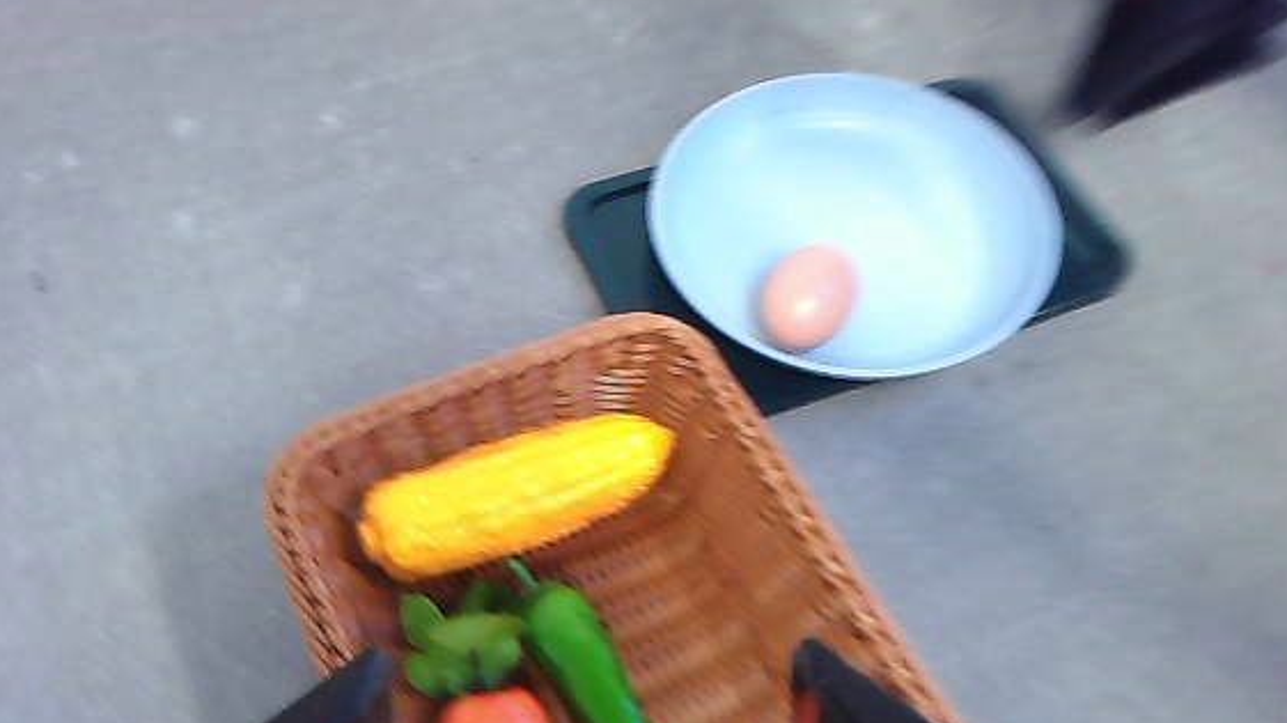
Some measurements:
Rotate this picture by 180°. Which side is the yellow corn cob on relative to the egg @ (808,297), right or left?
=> right
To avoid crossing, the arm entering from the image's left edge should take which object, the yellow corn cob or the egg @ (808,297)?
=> the yellow corn cob
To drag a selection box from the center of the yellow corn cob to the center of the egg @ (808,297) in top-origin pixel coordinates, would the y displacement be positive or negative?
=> negative
